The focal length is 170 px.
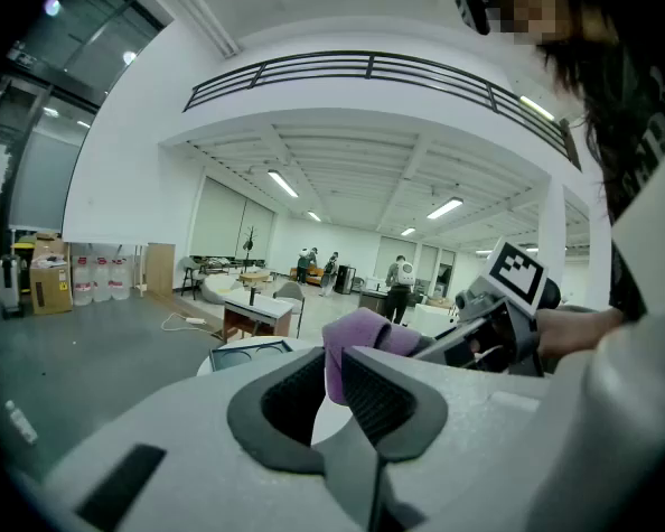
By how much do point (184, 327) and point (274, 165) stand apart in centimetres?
296.4

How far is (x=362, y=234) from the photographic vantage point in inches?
193.68

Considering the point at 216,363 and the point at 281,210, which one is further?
the point at 281,210

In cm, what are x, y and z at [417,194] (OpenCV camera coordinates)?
(164.1, -139.9, 293.6)

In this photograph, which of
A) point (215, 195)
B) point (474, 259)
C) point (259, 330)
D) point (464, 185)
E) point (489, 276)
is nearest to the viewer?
point (489, 276)

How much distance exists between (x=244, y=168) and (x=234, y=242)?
2010mm

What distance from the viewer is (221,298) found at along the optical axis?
2723 mm

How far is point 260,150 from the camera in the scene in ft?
7.692

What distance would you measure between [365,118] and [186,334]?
274.8cm

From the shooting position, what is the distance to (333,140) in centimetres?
192.7

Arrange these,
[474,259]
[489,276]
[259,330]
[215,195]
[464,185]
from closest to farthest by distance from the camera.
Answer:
[489,276] → [259,330] → [464,185] → [215,195] → [474,259]

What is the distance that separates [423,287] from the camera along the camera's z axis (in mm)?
4552

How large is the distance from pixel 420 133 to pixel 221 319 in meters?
3.307

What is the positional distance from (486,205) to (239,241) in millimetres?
5849

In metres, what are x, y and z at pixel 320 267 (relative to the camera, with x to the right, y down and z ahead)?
(-0.351, 0.033, 5.001)

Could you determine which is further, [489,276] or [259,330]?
[259,330]

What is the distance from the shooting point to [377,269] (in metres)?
4.875

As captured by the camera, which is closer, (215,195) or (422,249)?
(215,195)

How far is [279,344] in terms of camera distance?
504mm

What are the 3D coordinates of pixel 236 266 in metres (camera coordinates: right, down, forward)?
(-2.542, -0.002, 4.135)

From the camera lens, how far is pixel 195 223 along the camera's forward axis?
9.352 ft

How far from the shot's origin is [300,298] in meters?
2.518

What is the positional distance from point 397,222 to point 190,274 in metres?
5.216
